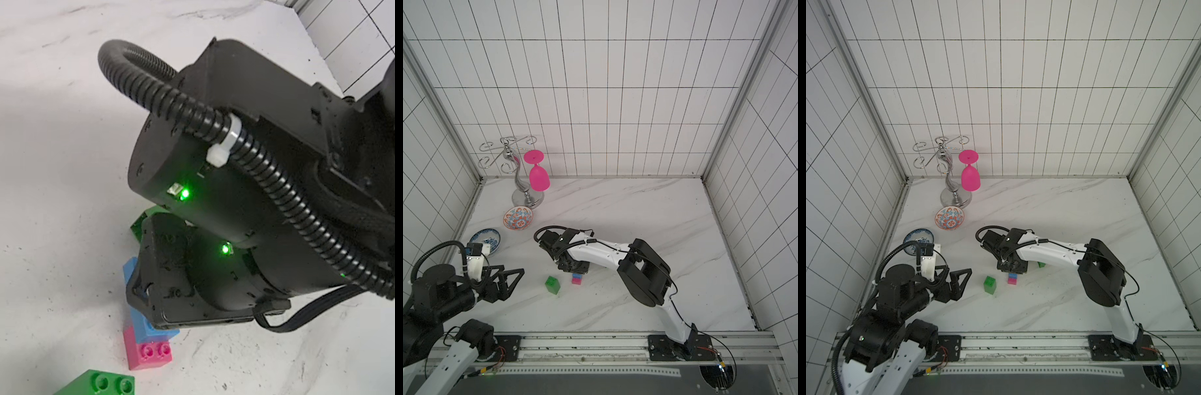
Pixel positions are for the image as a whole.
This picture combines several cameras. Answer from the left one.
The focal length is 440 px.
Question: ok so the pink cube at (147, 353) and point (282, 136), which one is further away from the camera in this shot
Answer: the pink cube at (147, 353)

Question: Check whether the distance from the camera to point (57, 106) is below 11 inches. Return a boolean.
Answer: false

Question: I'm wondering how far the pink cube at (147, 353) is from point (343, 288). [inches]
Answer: 7.4 inches

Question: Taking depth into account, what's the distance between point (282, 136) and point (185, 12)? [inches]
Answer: 23.4 inches

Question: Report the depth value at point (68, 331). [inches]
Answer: 13.1 inches

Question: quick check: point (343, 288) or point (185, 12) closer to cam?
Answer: point (343, 288)

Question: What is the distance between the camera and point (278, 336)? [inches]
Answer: 18.3 inches

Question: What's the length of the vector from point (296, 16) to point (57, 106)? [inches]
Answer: 25.6 inches

